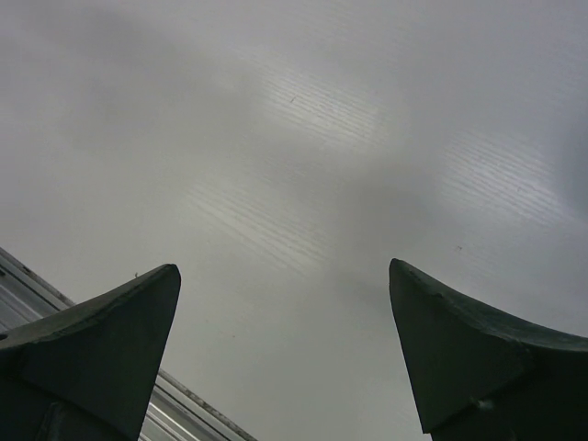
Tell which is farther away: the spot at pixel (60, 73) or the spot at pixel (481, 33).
the spot at pixel (60, 73)
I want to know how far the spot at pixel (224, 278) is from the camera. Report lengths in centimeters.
32.1 centimeters
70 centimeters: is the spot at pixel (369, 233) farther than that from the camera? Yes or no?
no
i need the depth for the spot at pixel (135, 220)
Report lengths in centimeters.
34.9 centimeters
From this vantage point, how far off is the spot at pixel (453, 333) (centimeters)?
8.9 centimeters
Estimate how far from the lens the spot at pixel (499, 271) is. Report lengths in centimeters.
24.4 centimeters
